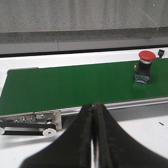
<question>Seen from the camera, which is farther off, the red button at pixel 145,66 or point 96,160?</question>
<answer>the red button at pixel 145,66</answer>
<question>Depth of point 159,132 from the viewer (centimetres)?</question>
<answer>40.7 centimetres</answer>
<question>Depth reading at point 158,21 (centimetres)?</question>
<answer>66.3 centimetres</answer>
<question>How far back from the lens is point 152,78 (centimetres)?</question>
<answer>44.0 centimetres</answer>
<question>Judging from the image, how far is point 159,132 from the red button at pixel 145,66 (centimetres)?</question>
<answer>15.9 centimetres</answer>
